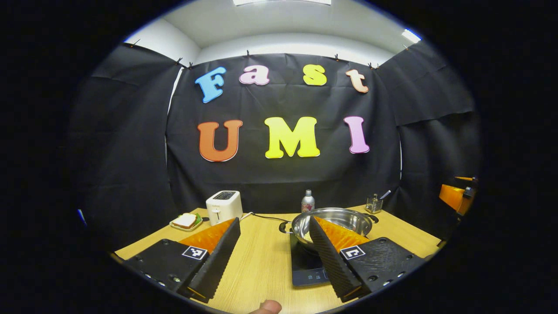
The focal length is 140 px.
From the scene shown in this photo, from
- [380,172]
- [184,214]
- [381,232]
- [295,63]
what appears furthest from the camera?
[295,63]

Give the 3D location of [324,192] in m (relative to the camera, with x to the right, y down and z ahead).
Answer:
(0.299, 0.244, 0.834)

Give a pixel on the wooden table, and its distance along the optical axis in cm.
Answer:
(261,261), 31.7 cm

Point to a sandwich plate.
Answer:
(186, 221)

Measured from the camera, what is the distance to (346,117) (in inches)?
33.74

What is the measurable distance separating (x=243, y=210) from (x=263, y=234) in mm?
364

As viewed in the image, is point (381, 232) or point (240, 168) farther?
point (240, 168)

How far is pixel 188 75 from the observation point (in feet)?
2.644

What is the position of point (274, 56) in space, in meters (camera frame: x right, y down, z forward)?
(-0.029, -1.000, 0.877)

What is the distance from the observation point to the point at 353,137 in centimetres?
83.6

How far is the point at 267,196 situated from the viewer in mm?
834

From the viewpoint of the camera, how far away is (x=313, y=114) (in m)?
0.885

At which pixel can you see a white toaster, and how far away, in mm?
(223,206), 499 mm

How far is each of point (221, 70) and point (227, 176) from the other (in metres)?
0.947

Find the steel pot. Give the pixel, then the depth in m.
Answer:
(344, 216), 0.406 m

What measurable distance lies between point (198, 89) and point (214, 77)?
0.163 m

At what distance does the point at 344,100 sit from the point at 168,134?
133.5 cm

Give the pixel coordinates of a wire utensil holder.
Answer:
(374, 203)

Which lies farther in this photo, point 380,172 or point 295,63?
point 295,63

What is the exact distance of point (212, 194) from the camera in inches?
31.71

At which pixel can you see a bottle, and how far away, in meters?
(307,202), 0.559 meters

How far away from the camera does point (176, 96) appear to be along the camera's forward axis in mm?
795

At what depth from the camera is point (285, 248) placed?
0.389 meters
